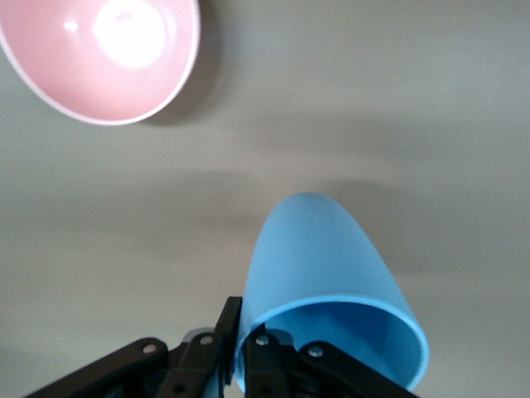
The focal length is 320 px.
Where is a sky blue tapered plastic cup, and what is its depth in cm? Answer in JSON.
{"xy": [320, 283], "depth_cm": 11.9}
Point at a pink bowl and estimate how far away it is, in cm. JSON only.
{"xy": [108, 61], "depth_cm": 25.4}
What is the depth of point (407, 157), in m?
0.291
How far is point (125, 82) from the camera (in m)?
0.254
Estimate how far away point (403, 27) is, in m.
0.256
